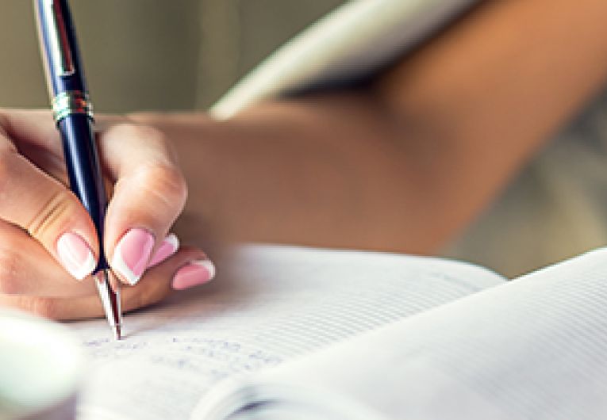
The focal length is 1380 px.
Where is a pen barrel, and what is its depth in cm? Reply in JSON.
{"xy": [85, 171], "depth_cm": 41.8}
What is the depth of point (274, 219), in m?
0.56
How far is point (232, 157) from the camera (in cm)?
55.1
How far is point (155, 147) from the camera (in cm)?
43.8
